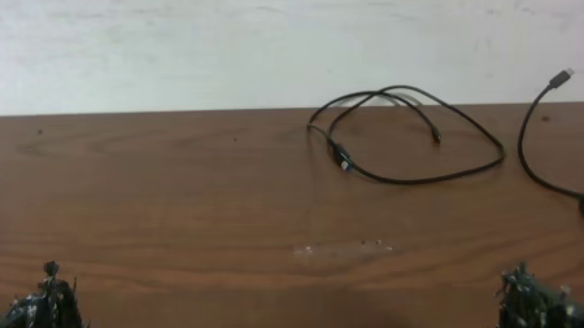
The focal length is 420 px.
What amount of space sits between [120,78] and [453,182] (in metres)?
0.46

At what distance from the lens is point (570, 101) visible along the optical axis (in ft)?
2.03

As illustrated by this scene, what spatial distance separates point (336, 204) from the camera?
0.41m

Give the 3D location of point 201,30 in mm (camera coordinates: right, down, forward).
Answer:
(-121, -178, 561)

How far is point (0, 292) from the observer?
1.056ft

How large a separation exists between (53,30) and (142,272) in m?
0.40

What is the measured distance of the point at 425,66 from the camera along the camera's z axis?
59.0 centimetres

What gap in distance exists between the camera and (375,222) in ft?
1.27

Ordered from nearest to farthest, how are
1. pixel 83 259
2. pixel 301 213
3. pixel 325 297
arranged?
1. pixel 325 297
2. pixel 83 259
3. pixel 301 213

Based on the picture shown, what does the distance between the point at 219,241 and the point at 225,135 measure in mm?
210

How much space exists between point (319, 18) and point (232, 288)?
379 mm

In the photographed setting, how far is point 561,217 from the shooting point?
1.276 ft

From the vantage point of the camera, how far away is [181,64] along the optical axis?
1.914 ft

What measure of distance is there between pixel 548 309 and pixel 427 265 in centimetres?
27.4

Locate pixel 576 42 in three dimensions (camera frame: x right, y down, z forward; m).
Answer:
(0.385, -0.165, 0.576)

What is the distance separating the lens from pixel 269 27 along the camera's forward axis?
0.56 m

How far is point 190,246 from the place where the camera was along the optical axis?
36.4 centimetres

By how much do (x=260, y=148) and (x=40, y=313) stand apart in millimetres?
435

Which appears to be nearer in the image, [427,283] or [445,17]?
[427,283]

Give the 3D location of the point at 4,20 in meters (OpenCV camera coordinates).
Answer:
(-0.383, -0.192, 0.549)

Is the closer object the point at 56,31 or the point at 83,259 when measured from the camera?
the point at 83,259

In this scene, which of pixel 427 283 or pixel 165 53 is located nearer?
pixel 427 283

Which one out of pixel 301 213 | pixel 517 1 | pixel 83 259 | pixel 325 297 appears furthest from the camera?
pixel 517 1
